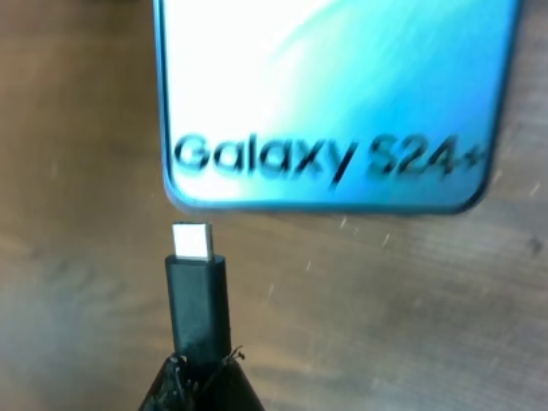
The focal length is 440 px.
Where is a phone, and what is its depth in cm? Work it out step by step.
Position in the image: (332, 79)
Edge pixels: (160, 97), (503, 97)
Span in pixels = 503 - 160 = 343 px
Physical span ≈ 7.4 cm
Depth = focal length × physical span / span in pixels = 440 × 7.4 / 343 = 9.5 cm
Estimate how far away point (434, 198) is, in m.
0.10
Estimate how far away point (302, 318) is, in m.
0.21
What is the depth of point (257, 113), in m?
0.10
